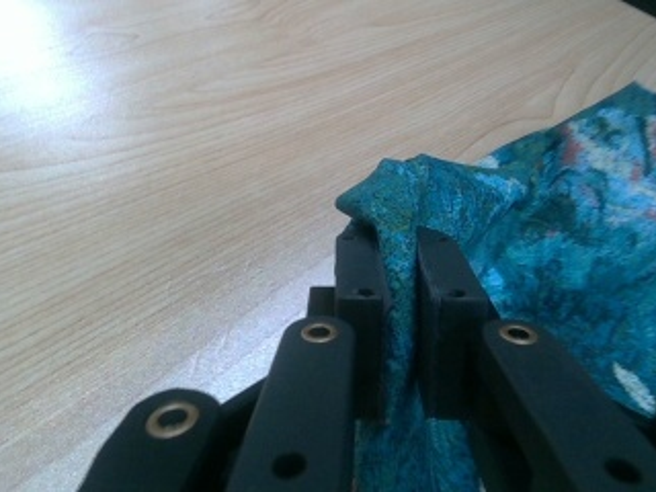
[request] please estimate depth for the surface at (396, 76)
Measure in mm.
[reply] Approximately 223 mm.
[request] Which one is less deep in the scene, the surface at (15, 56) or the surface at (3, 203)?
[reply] The surface at (3, 203), by the look of it.
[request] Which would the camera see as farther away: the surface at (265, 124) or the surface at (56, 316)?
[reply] The surface at (265, 124) is the farther one.
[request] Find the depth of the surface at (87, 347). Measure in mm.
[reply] About 126 mm.
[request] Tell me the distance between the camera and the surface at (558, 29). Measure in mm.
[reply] Depth: 280 mm.
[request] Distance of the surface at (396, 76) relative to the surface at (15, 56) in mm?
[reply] I get 171 mm.
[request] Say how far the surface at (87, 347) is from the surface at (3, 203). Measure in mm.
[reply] Just about 63 mm.
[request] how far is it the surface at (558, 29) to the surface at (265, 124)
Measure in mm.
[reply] 217 mm
